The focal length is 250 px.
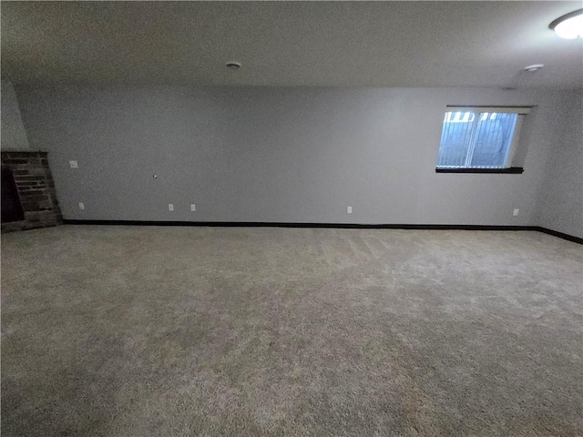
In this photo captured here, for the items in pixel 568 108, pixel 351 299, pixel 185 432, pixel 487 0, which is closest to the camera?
pixel 185 432

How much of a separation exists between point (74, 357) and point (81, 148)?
11.9 ft

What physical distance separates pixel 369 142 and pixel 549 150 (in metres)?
2.78

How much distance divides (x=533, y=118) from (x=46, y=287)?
21.3 ft

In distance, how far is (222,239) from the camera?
3574 millimetres

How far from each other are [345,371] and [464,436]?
588mm

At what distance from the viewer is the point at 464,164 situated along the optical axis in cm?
399

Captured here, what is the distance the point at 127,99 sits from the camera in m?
3.69

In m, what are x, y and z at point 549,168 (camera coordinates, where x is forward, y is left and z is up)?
(3.86, -4.05, 0.78)

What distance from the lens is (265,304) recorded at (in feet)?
6.90

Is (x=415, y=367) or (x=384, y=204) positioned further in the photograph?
(x=384, y=204)

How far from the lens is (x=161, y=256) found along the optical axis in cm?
302

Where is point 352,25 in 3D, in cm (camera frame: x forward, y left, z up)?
(177, -44, 139)

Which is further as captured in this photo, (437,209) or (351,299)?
(437,209)

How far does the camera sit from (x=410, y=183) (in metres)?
3.96

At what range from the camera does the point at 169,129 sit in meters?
3.81

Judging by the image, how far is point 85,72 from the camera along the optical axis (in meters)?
2.99

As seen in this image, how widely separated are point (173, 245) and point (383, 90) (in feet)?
12.2

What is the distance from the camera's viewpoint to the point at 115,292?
2.24 metres

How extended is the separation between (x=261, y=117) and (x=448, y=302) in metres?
3.33

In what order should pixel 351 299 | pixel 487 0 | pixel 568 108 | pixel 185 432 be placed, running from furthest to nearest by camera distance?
pixel 568 108 > pixel 351 299 > pixel 487 0 > pixel 185 432

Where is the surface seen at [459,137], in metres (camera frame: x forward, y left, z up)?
(3.87, -2.64, 1.28)
